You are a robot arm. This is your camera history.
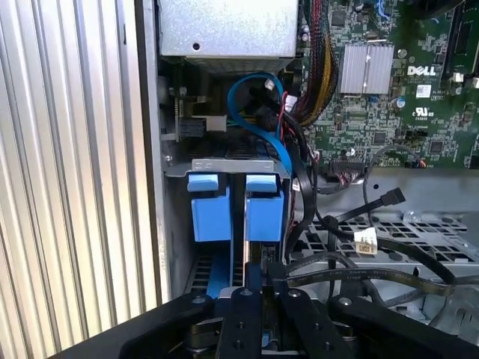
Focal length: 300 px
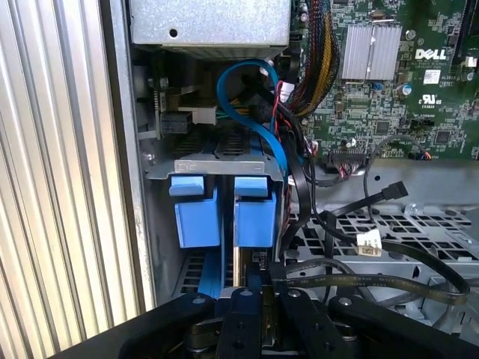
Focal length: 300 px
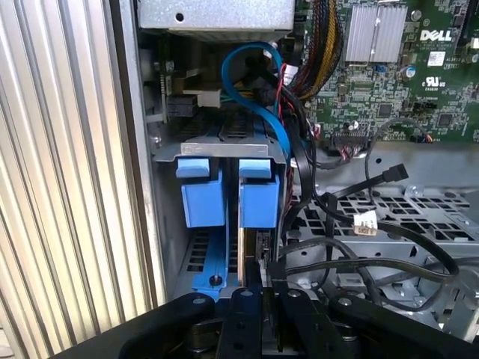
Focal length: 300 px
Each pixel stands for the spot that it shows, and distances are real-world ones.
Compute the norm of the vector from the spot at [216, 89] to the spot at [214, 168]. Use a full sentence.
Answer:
Measured point to point, the spot at [216, 89] and the spot at [214, 168] are 6.5 centimetres apart.
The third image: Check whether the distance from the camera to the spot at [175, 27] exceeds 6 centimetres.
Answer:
yes
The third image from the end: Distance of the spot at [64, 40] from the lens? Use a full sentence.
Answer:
Along the camera's viewing axis, the spot at [64, 40] is 28.6 centimetres out.
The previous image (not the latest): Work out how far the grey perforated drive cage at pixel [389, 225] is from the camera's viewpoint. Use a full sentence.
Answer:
The distance between the lens and the grey perforated drive cage at pixel [389, 225] is 28.5 centimetres.
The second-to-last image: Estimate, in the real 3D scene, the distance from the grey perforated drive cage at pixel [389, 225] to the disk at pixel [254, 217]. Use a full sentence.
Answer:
The direct distance between the grey perforated drive cage at pixel [389, 225] and the disk at pixel [254, 217] works out to 19.2 centimetres.
